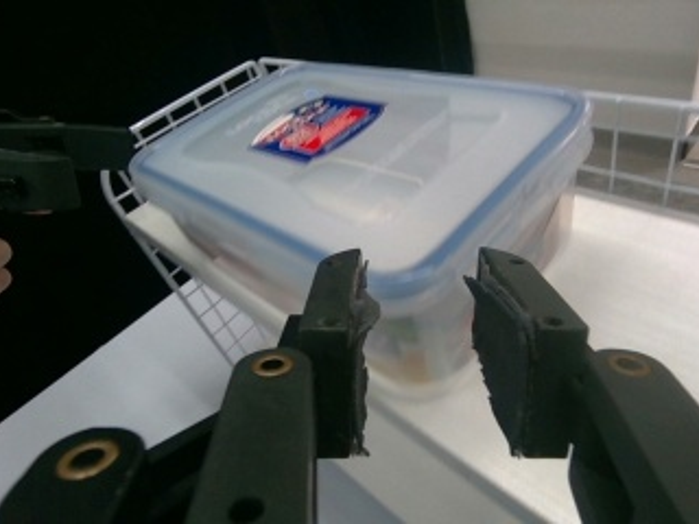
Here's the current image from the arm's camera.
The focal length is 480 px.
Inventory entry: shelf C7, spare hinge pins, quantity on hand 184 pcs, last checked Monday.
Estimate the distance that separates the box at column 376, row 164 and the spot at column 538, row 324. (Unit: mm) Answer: The distance is about 119 millimetres.
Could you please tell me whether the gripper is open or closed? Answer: It is open.
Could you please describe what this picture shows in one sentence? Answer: A black two-fingered gripper is in front of a clear plastic food container with a blue-edged lid, which sits on a white surface beside a white wire rack.
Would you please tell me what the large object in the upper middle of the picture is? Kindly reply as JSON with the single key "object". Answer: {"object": "plastic food container with a lid"}
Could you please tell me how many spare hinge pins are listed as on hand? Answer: The entry lists 184 pcs of spare hinge pins on hand.
